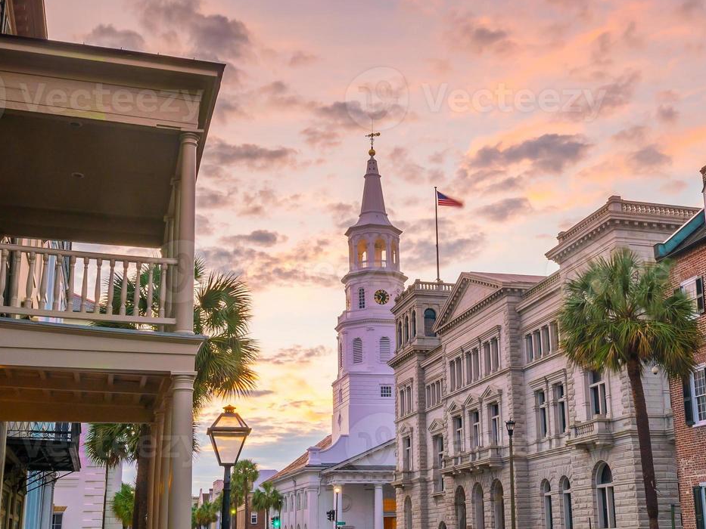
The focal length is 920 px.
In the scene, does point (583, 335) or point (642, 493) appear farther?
point (642, 493)

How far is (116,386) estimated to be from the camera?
13.8m

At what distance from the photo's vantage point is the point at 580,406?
44.6 metres

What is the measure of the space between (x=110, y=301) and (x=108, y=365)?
1.14 m

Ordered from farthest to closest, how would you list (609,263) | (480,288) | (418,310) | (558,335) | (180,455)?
(418,310) → (480,288) → (558,335) → (609,263) → (180,455)

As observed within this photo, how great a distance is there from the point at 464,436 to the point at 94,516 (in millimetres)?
24864

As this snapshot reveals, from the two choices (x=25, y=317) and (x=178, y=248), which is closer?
(x=178, y=248)

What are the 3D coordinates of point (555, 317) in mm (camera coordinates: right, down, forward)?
(10475, 2725, 47045)

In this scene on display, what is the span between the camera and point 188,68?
489 inches

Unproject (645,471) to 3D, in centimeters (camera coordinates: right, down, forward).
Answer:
(877, 620, 2682)

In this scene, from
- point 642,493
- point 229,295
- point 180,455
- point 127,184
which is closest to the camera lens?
point 180,455

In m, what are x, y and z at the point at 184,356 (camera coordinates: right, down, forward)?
(-2.11, 1.16, 11.76)

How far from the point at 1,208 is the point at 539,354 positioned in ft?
123

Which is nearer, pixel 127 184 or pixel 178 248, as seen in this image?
pixel 178 248

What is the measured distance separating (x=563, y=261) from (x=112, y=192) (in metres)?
34.2

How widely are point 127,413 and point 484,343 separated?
136ft

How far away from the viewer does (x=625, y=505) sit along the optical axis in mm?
39769

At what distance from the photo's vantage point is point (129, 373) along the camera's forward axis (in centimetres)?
1198

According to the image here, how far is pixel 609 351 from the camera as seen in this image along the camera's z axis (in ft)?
90.8

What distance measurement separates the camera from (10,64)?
12.0 m

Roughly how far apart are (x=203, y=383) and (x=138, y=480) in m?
8.57

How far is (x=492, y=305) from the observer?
2147 inches

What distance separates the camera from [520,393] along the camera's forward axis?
51.3 m
